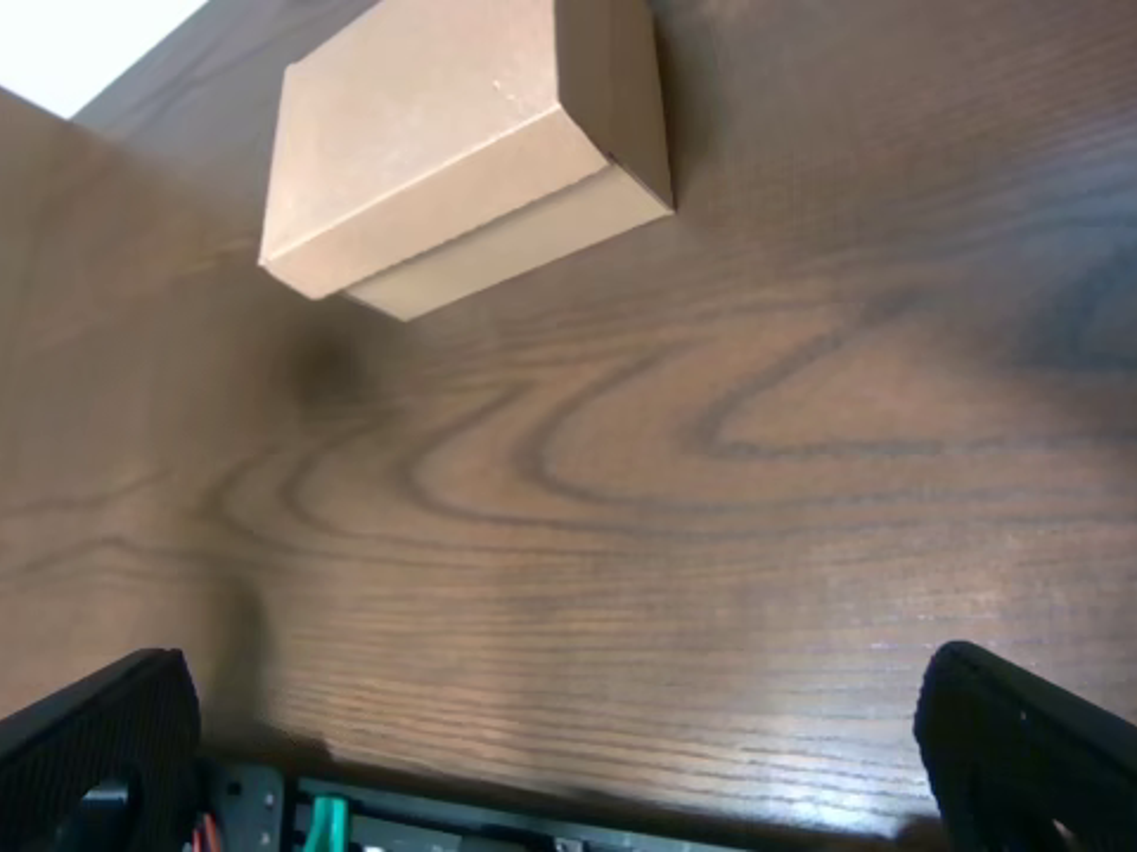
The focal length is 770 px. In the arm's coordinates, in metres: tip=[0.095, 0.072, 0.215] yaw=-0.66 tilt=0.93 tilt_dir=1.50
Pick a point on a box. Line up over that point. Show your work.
Box: at (470, 150)
Where the gripper would land: (938, 676)
Error right in the picture ≈ -0.135 m
Error up in the picture ≈ 0.213 m
Picture right, in the arm's axes = (cos(yaw), sin(yaw)) = (cos(-0.66), sin(-0.66)) = (0.790, -0.613)
Picture up, in the arm's axes = (-sin(yaw), cos(yaw)) = (0.613, 0.790)
Move = error right × picture right + error up × picture up = -0.135 × (0.790, -0.613) + 0.213 × (0.613, 0.790) = (0.024, 0.251) m
New position = tip + move = (0.095, 0.072) + (0.024, 0.251) = (0.119, 0.323) m
Distance to move = √(0.024² + 0.251²) = 0.252 m
Lined up already (within 0.02 m)? 0.252 ≥ 0.02, so no
